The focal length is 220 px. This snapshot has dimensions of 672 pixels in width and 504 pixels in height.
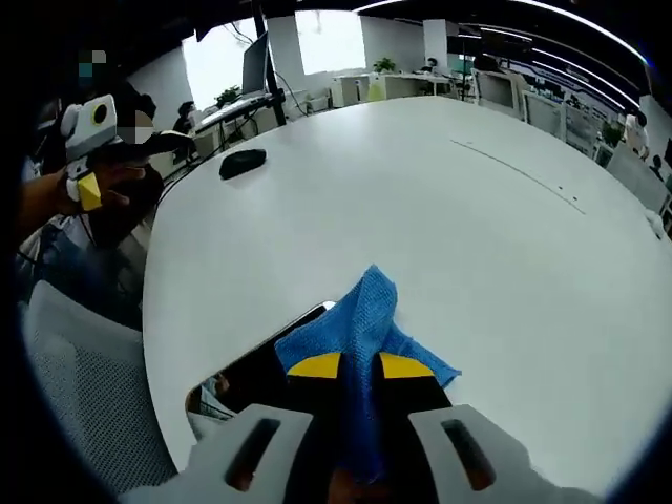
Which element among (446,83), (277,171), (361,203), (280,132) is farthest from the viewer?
(446,83)

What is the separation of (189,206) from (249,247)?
225 mm

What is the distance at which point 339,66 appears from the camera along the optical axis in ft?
11.133

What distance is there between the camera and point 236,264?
0.662 ft

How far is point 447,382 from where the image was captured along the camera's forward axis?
10.8 cm

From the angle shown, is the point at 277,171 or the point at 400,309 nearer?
the point at 400,309

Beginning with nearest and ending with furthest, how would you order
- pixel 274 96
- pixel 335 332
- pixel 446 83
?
pixel 335 332 < pixel 274 96 < pixel 446 83

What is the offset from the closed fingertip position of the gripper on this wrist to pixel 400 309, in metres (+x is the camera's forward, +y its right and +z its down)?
(0.024, 0.027, -0.017)

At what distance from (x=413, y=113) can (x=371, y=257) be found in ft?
1.907

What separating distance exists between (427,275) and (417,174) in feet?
0.554

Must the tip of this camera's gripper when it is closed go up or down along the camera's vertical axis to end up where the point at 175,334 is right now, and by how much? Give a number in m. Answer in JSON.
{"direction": "down", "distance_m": 0.019}

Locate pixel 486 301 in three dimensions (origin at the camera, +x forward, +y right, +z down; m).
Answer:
(0.143, 0.107, 0.036)

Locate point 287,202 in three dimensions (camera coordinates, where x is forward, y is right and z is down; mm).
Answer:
(264, -75, -67)

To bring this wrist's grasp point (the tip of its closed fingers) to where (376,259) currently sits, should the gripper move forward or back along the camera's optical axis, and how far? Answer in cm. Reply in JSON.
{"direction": "forward", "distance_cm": 5.7}

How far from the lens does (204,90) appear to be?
7.739 ft

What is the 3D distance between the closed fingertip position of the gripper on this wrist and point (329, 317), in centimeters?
3.3

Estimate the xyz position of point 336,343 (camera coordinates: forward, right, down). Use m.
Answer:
(0.109, -0.006, 0.046)

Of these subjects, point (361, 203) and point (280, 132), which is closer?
point (361, 203)

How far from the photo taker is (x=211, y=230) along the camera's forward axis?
0.822 ft

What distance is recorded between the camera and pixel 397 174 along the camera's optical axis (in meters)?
0.280

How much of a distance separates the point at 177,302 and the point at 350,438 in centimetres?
20.7

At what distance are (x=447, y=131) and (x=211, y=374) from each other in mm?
576

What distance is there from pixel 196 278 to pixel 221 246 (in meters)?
0.049

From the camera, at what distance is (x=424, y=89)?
9.414 ft

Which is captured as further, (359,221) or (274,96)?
(274,96)

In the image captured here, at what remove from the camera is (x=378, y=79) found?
2628mm

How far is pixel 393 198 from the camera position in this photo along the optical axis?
0.793 ft
